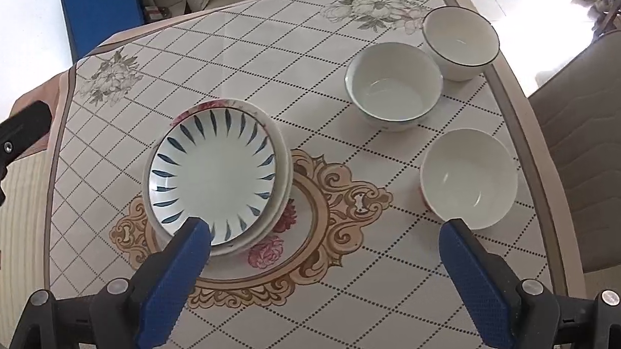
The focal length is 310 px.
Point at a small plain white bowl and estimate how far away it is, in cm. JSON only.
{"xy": [395, 83], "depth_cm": 41.5}
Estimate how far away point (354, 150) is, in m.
0.392
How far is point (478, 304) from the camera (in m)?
0.077
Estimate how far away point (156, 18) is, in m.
1.002
